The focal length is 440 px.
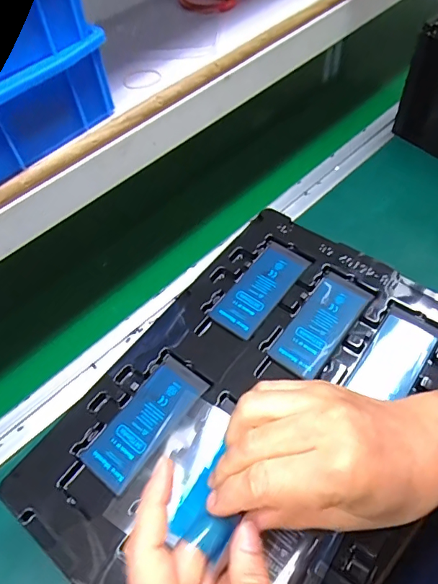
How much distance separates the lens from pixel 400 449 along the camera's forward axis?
23.0cm

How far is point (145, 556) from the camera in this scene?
20.6cm

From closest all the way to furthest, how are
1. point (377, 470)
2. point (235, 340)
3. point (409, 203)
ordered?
point (377, 470) < point (235, 340) < point (409, 203)

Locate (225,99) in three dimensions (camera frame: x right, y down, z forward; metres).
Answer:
(0.009, -0.263, 0.598)

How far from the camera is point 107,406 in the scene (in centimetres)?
35.0

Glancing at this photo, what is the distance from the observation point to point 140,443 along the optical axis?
332 mm

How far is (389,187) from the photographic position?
58.9 cm

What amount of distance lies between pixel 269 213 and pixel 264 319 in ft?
0.40

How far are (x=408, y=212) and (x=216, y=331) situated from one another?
341 mm

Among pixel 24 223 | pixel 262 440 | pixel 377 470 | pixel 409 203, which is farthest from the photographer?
pixel 24 223

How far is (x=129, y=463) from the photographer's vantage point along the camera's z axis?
326 mm

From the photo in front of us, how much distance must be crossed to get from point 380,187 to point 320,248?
0.770 feet

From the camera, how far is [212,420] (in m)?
0.34

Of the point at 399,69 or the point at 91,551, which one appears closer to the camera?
the point at 91,551

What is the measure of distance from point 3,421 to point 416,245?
51.0 cm

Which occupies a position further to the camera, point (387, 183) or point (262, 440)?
point (387, 183)

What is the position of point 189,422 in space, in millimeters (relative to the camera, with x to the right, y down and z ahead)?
(-22, 97, 336)

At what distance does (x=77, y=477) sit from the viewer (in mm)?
323

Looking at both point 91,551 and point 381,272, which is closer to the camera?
point 91,551

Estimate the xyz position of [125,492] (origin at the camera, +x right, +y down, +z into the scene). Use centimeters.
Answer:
(-6.5, 13.8, 31.4)

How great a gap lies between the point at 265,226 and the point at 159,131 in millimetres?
303

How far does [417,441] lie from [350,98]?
0.79m

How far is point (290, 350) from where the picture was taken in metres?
0.36
